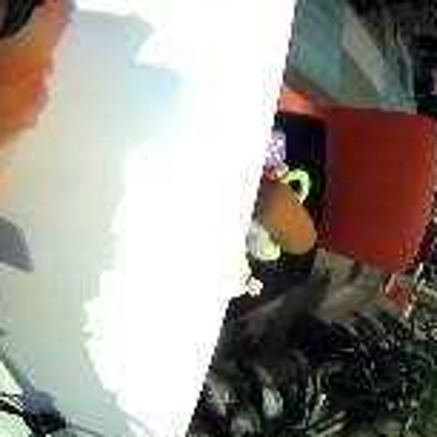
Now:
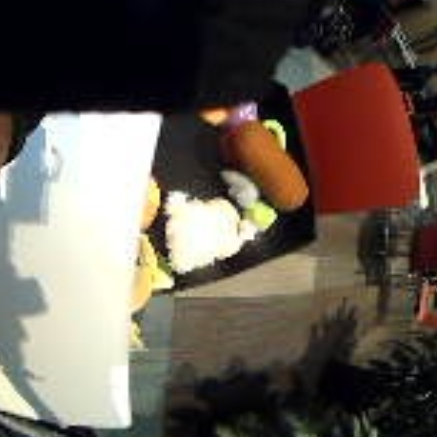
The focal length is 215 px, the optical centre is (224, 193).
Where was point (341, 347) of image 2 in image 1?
[312, 299]
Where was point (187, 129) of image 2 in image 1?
hidden
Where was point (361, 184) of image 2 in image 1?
[364, 234]
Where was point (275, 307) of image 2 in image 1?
hidden
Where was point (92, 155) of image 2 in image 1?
[169, 375]
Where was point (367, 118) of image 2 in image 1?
[394, 176]
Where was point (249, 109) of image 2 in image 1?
[279, 149]
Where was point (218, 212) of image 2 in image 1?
[233, 265]
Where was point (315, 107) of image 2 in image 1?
[347, 130]
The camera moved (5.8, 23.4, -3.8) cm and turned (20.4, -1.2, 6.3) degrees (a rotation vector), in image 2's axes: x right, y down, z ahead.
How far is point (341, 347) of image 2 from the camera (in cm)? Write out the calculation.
In image 1: (312, 299)
Lens distortion: too large to triangulate
Depth by eye: about 161.5 cm
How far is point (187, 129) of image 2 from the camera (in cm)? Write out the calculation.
In image 1: hidden, so can't triangulate
Depth by eye: about 45.1 cm
